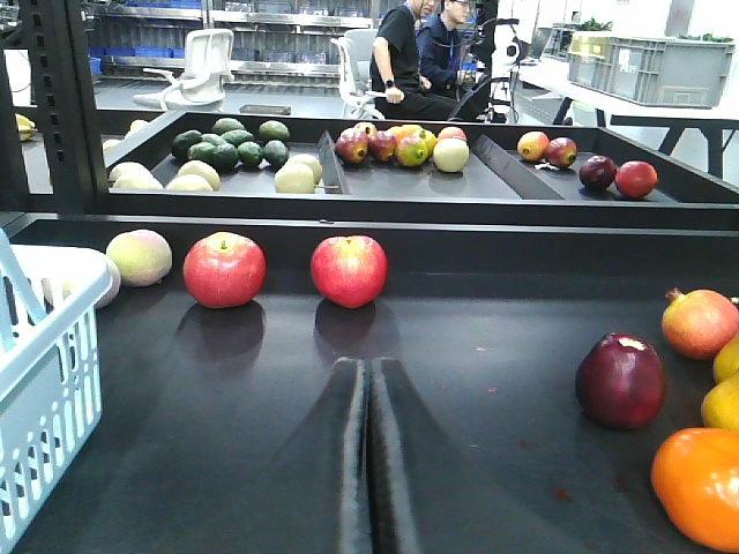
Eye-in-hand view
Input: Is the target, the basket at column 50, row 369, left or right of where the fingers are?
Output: Easy: left.
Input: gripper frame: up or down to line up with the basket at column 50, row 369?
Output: Move down.
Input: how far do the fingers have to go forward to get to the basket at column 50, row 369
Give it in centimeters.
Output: 25.2 cm along the approach axis.
